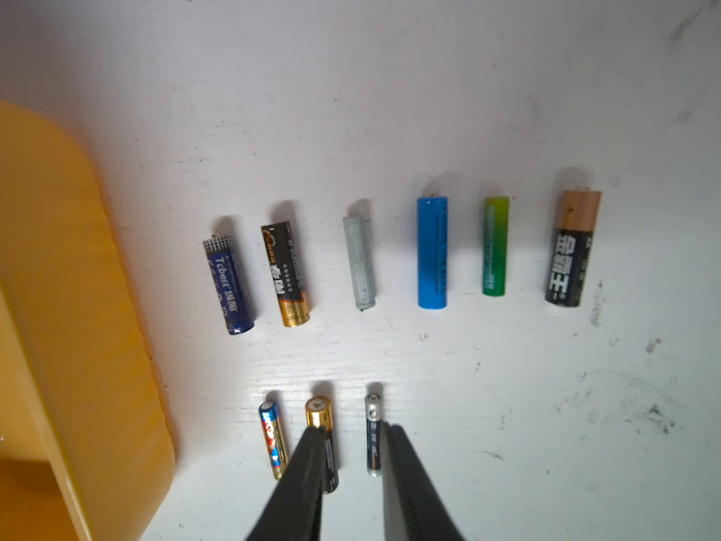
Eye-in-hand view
How far away from the viewer does the spot at pixel x=360, y=76 sit? (Unit: cm) 13.6
How far away from the viewer does the spot at pixel x=469, y=462 sit? (Unit: cm) 17.2
How far away from the viewer does the spot at pixel x=565, y=499 sit? (Unit: cm) 17.3
How far away from the viewer does the spot at pixel x=213, y=446 sit? (Unit: cm) 18.1
How far away from the viewer does the spot at pixel x=270, y=234 sit? (Unit: cm) 14.0
How far away from the viewer does the spot at pixel x=332, y=490 sit? (Unit: cm) 17.3
Please report the distance between the lens and the spot at pixel x=181, y=140. (Unit: cm) 14.6
